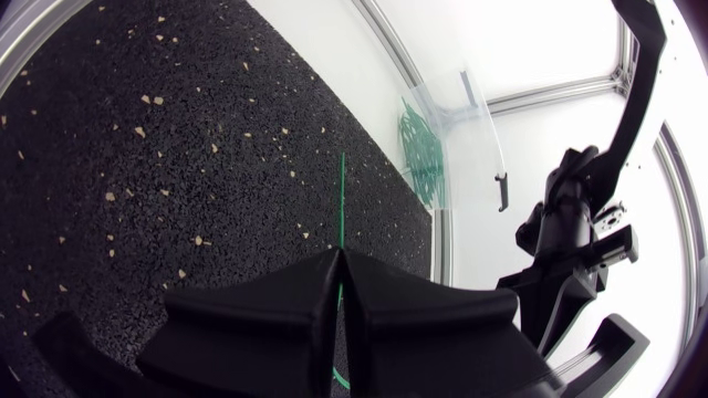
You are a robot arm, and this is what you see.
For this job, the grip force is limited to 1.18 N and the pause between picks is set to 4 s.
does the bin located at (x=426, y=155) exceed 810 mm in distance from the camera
no
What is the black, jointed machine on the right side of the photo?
It is a robot arm.
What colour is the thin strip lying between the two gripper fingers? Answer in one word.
Green
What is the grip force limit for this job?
1.18 N
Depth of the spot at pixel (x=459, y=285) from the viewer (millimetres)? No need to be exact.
518 mm
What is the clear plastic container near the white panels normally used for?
Storing small items
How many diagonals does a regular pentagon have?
Five diagonals
